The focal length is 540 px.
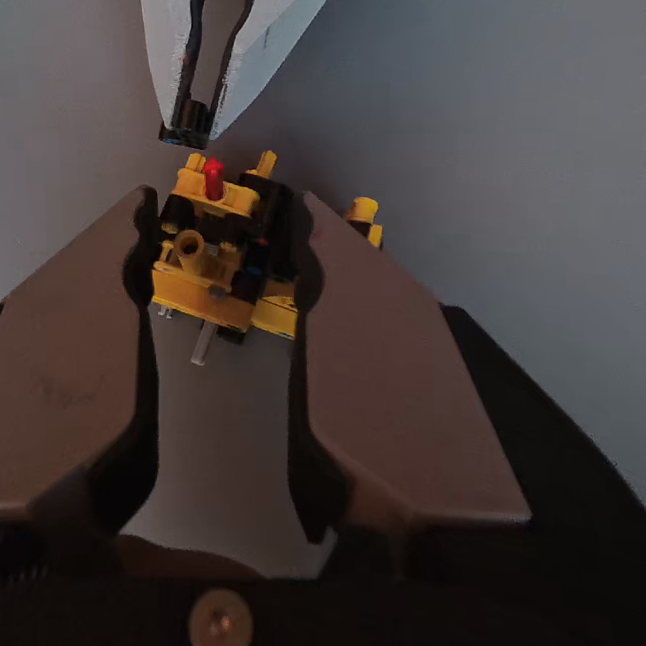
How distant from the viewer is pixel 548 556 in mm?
68

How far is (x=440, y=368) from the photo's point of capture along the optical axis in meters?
0.088

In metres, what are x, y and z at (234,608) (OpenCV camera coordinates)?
(-0.009, 0.027, 0.056)

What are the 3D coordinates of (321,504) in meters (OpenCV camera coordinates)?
(-0.001, 0.024, 0.079)

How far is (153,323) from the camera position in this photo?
182 mm

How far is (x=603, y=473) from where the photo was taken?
0.078m

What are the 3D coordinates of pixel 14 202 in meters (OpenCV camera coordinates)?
(-0.114, -0.044, 0.180)

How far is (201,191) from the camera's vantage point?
0.135 meters

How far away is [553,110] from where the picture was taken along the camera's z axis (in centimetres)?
22.3

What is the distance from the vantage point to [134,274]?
9.8 cm

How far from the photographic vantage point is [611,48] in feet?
0.764

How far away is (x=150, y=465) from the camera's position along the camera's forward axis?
0.254 feet
